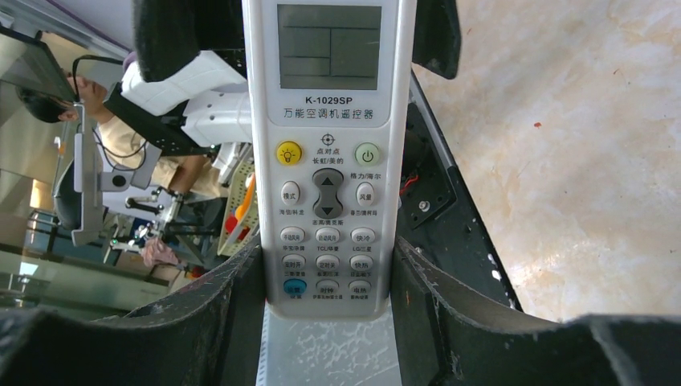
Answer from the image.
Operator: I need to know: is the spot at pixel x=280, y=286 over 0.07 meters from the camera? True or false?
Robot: true
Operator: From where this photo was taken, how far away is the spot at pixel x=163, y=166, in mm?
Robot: Estimated at 1439 millimeters.
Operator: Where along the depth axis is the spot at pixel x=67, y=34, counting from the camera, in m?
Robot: Roughly 0.596 meters from the viewpoint.
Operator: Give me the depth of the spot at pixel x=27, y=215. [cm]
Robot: Approximately 412.0 centimeters.
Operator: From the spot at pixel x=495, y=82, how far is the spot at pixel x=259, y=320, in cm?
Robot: Looks like 39.2 centimeters.
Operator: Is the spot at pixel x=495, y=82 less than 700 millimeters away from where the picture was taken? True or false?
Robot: true
